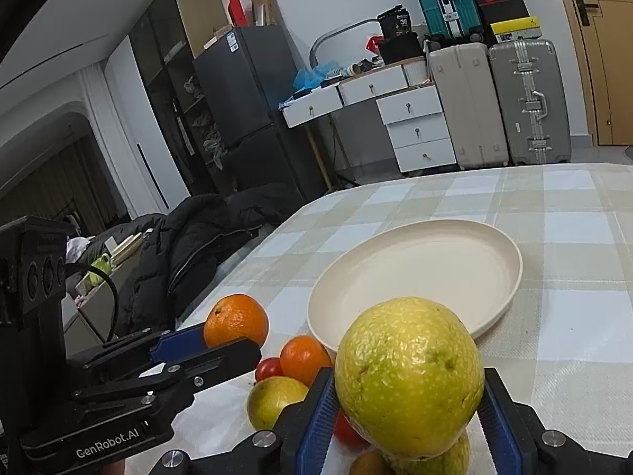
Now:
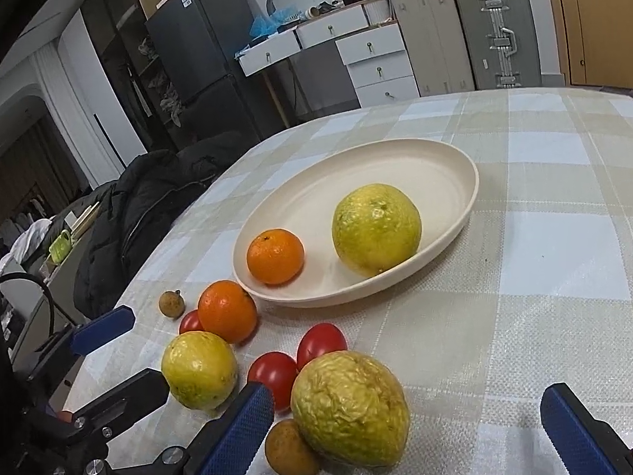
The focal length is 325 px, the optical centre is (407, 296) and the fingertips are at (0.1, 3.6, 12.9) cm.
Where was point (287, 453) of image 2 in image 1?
out of view
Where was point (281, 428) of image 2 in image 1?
[364, 455]
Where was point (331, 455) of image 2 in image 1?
out of view
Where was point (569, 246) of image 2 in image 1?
[593, 319]
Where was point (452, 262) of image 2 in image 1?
[499, 333]
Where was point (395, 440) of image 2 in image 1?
[461, 467]
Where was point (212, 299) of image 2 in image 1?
[296, 351]
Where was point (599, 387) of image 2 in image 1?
[612, 430]
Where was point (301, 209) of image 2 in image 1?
[365, 273]
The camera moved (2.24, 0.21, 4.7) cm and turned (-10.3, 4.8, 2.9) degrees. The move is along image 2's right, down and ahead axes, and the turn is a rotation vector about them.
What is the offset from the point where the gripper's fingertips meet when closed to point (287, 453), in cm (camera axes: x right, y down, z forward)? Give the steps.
Same point in image 1: out of view, so can't triangulate
Depth by eye ≈ 12.1 cm
Right of the camera ≈ -5.1 cm
Down from the camera ≈ 6.7 cm
Offset = (right, down, depth) − fingertips = (-5.1, 6.7, 12.1) − (0.1, 3.6, 12.9) = (-5.2, 3.1, -0.8) cm
Between the fingers? no
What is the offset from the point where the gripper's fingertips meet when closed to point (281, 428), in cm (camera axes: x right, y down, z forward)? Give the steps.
Same point in image 1: (364, 455)
Lens distortion: too large to triangulate
Depth by eye ≈ 13.0 cm
Right of the camera ≈ -5.7 cm
Down from the camera ≈ 5.9 cm
Offset = (right, down, depth) − fingertips = (-5.7, 5.9, 13.0) − (0.1, 3.6, 12.9) = (-5.8, 2.3, 0.1) cm
Between the fingers? no
